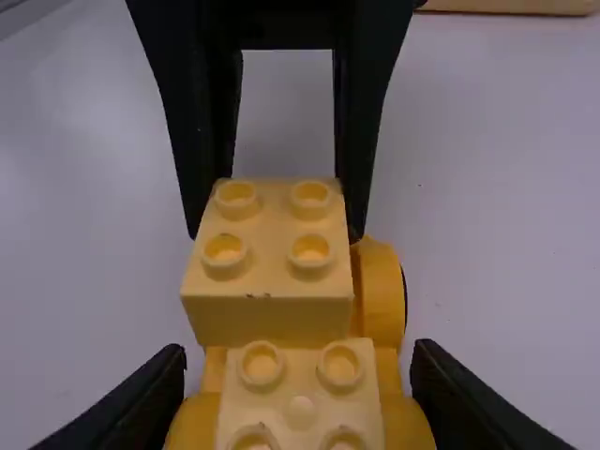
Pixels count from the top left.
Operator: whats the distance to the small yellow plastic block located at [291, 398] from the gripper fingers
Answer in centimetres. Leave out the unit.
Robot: 2
